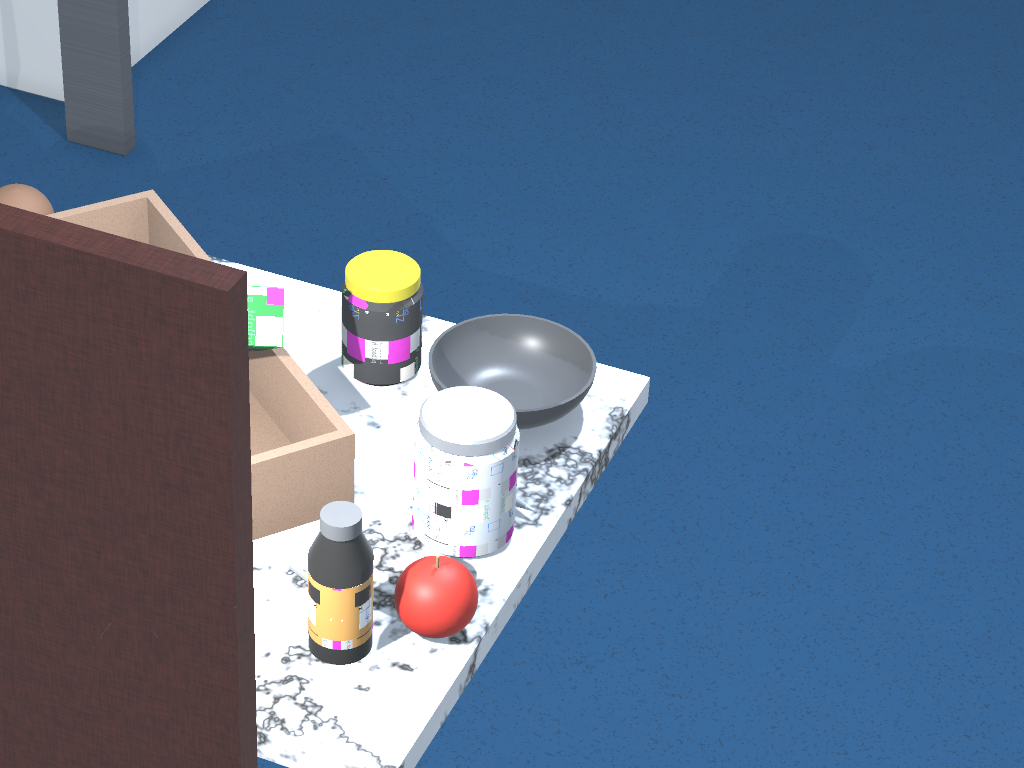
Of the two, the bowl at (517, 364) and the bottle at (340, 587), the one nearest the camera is the bottle.
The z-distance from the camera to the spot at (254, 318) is 1.86 meters.
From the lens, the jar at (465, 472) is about 1.83 meters away.
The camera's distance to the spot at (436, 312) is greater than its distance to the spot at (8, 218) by 2.38 meters.
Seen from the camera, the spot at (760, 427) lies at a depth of 3.42 meters.
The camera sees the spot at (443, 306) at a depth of 3.62 meters.
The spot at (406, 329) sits 2.03 meters from the camera.
